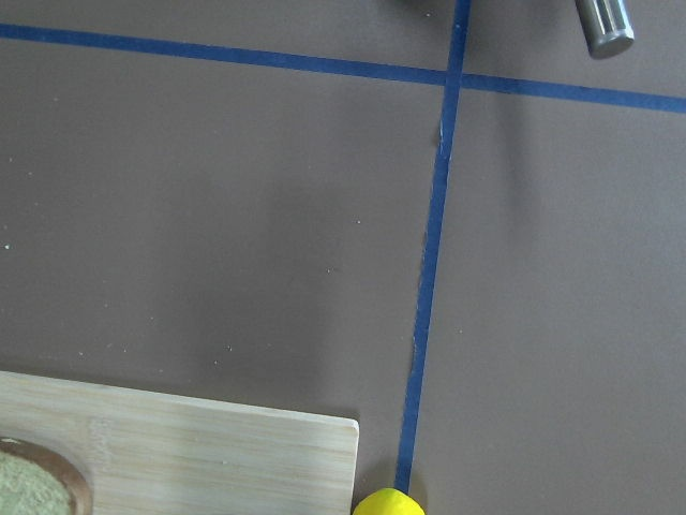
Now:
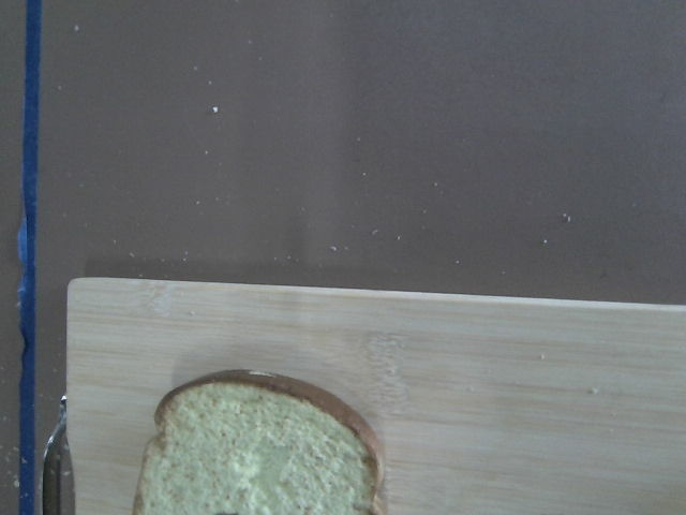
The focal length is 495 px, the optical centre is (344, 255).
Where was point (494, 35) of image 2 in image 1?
[196, 228]
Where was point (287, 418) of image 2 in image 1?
[21, 474]
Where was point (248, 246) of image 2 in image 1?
[20, 346]
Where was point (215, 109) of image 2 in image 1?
[7, 247]
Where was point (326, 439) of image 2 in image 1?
[45, 488]
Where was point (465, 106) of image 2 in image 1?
[174, 270]
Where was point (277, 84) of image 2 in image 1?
[52, 236]
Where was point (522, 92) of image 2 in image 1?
[209, 266]
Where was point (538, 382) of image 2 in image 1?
[192, 455]
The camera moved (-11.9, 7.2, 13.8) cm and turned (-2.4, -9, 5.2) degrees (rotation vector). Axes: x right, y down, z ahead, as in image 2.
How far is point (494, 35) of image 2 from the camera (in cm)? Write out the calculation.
In image 1: (196, 228)
Lens distortion: small
Without the rotation = (196, 228) rotated by (2.4, 9, -5.2) degrees = (275, 218)
Disparity in x = 275 - 494 = -219 px
Pixels from centre = 275 - 344 = -69 px
Depth = (focal length · move right - pixels from centre · move ahead) / disparity = (495 · (-11.9) - (-69) · 13.8) / (-219) = (-5890.5 - (-952.2)) / (-219) = -4938.3 / (-219) = 22.5 cm
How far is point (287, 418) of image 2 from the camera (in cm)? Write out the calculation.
In image 1: (21, 474)
Lens distortion: small
Without the rotation = (21, 474) rotated by (2.4, 9, -5.2) degrees = (144, 456)
Disparity in x = 144 - 287 = -143 px
Pixels from centre = 144 - 344 = -200 px
Depth = (focal length · move right - pixels from centre · move ahead) / disparity = (495 · (-11.9) - (-200) · 13.8) / (-143) = (-5890.5 - (-2760)) / (-143) = -3130.5 / (-143) = 21.9 cm
